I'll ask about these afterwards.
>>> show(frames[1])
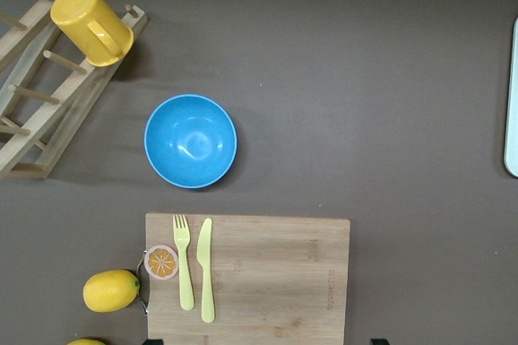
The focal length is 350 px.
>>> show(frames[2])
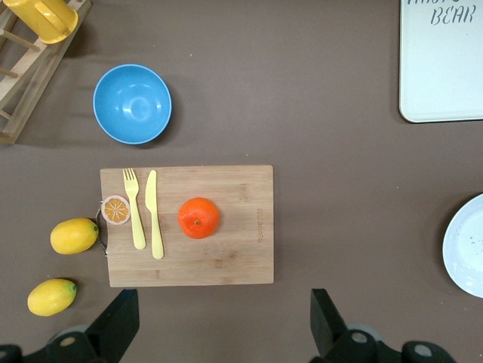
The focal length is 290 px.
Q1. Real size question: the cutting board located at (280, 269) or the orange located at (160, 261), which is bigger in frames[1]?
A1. The cutting board

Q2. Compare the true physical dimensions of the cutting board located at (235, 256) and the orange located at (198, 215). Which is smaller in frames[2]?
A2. The orange

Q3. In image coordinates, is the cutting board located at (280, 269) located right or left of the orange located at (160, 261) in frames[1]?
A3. Right

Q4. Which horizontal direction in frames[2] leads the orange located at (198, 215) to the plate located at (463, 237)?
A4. Right

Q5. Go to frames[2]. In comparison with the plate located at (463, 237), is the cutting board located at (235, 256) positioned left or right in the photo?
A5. Left

